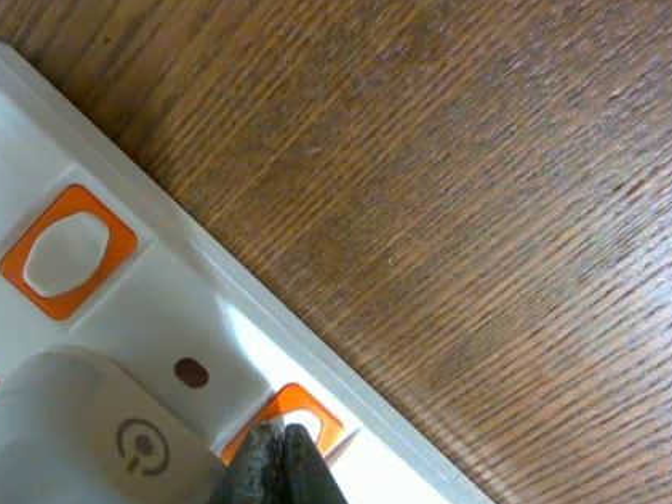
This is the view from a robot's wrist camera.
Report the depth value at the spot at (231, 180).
about 11.0 cm
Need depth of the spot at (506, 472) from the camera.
about 13.3 cm
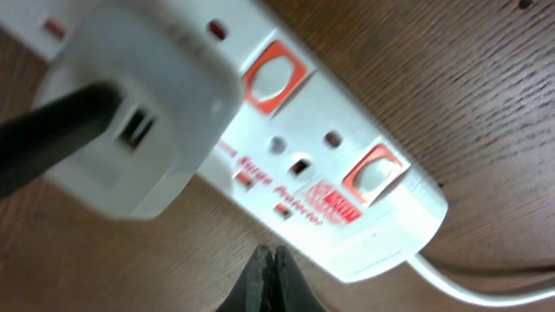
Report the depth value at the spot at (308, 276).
about 18.8 cm
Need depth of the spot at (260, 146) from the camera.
about 11.2 cm
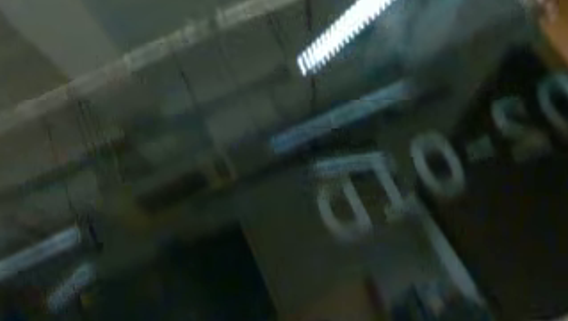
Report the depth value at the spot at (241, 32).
about 152.5 cm
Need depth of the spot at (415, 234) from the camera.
about 86.1 cm
